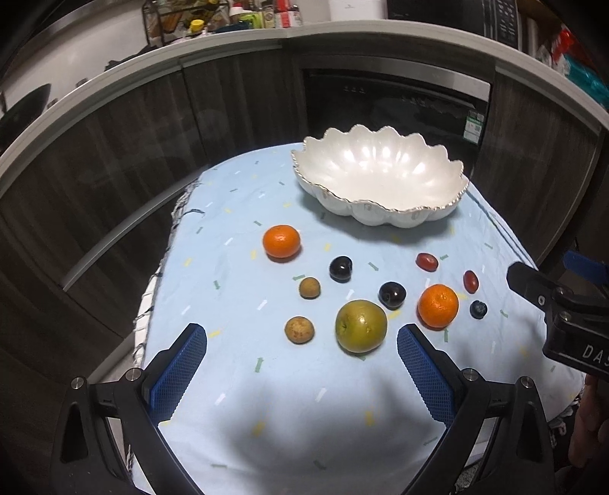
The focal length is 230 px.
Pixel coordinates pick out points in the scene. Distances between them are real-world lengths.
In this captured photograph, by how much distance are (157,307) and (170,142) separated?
46.3 centimetres

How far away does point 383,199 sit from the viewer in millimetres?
349

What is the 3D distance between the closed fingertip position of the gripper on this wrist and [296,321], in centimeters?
8.9

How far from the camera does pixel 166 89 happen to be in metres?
0.392

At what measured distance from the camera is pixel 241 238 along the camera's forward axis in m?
0.328

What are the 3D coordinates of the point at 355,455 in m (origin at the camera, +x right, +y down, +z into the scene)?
(0.047, 0.167, 0.145)

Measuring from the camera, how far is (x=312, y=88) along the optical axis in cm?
63.5

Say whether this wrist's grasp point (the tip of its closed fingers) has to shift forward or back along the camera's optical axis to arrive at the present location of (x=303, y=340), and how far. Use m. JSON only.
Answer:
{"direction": "forward", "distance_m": 0.085}

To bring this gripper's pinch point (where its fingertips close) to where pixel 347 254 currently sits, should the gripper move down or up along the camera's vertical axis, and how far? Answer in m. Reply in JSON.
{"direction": "up", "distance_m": 0.042}

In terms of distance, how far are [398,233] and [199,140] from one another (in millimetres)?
572

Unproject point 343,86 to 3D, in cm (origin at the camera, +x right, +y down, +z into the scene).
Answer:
(13.1, -53.1, 56.1)

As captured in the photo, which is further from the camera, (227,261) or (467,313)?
(227,261)

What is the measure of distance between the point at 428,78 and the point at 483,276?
0.493 meters

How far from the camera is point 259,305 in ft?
0.841

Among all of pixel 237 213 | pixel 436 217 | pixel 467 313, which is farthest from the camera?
pixel 237 213

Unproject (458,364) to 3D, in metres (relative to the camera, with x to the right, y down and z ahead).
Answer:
(0.160, 0.106, 0.180)

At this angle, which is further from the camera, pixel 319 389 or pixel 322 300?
pixel 322 300

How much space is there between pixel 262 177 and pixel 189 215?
0.158m

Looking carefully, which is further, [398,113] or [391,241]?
[398,113]

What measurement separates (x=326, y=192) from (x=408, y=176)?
222 mm

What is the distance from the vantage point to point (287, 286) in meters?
0.270

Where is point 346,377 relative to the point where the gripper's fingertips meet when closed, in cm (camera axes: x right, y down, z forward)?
(4.3, 7.4, 6.5)

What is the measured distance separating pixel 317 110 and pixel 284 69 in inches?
7.53

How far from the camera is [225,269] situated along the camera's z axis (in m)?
0.294

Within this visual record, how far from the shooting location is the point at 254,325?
9.48 inches

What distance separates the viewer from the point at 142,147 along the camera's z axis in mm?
435

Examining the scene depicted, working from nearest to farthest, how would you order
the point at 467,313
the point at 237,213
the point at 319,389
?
1. the point at 319,389
2. the point at 467,313
3. the point at 237,213
